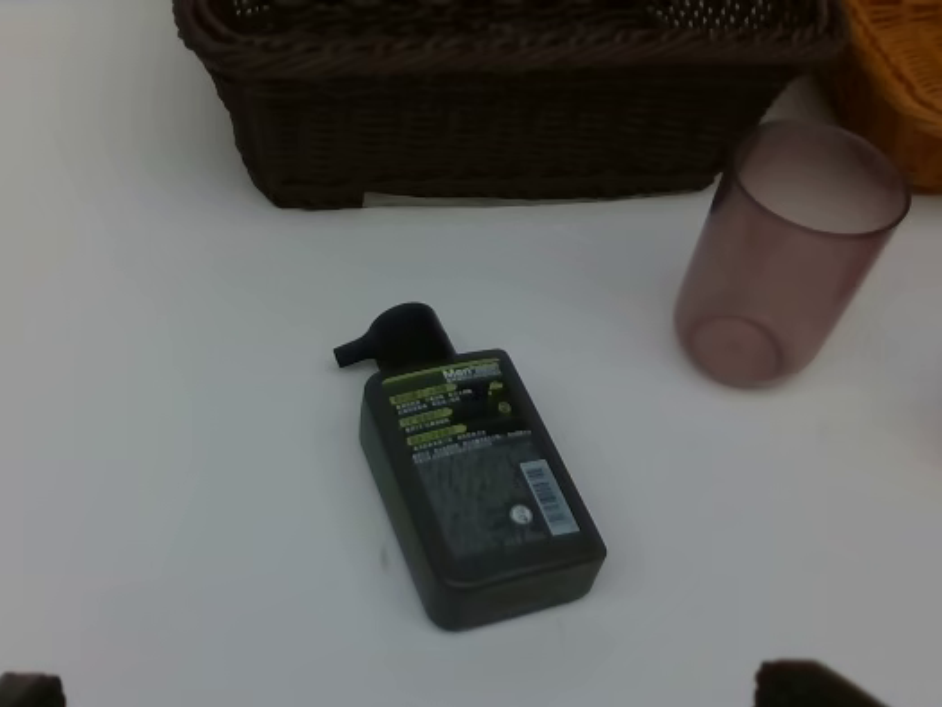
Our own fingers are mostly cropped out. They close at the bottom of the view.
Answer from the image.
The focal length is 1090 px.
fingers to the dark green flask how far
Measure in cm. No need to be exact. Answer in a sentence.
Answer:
Measured from the fingertips, the dark green flask is 27 cm away.
